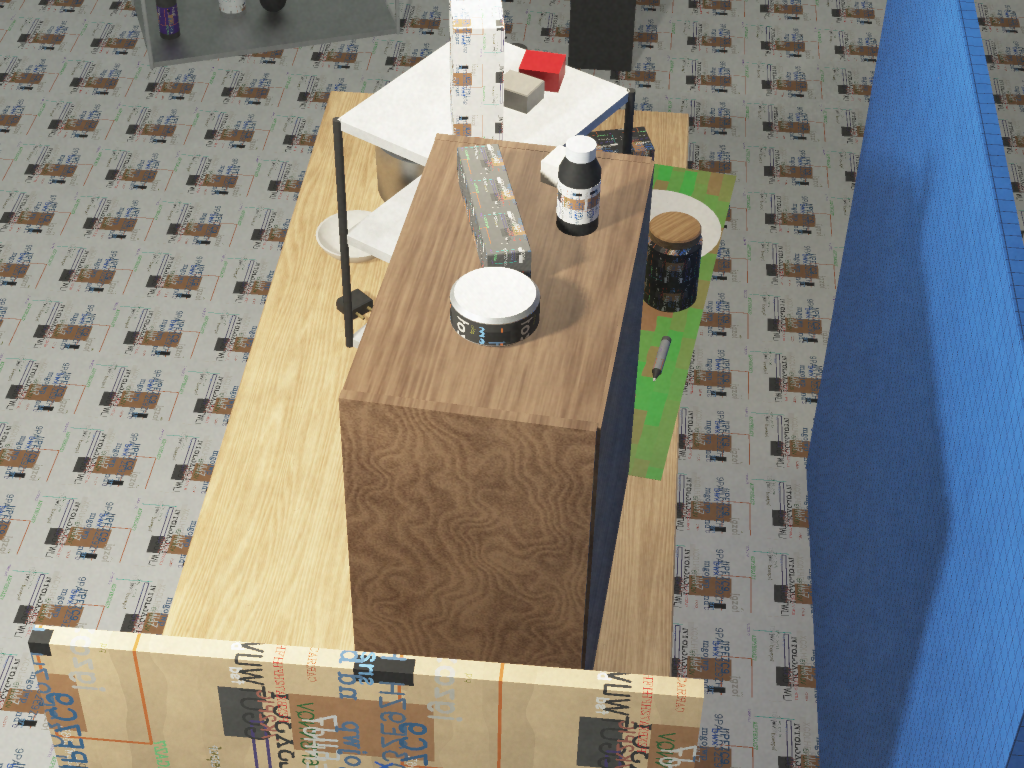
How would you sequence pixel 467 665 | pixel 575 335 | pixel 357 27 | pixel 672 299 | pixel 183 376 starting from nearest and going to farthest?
pixel 467 665
pixel 575 335
pixel 672 299
pixel 183 376
pixel 357 27

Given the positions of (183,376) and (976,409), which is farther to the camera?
(183,376)

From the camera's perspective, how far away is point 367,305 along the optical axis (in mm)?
2427

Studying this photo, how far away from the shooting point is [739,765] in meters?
2.80

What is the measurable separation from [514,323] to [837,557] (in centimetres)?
126.6

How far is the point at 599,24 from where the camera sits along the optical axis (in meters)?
4.25

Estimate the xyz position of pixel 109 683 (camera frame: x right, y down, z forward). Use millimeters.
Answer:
(-358, 267, 1596)

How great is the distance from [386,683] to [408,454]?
216 mm

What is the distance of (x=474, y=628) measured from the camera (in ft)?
5.89

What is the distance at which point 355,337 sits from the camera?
237.7 cm

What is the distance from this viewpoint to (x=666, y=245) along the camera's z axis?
7.784 ft

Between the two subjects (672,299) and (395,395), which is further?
(672,299)

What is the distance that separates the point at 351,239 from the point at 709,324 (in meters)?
1.48

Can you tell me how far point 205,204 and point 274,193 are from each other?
0.498ft

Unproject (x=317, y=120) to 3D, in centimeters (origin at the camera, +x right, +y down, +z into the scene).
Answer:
(-45.0, -60.9, 414.7)

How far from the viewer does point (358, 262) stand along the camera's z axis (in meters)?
2.50

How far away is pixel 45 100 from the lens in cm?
419.1

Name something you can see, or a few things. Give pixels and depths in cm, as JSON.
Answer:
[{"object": "plug", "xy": [358, 304], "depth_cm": 241.8}, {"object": "jar", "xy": [673, 262], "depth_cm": 238.4}]
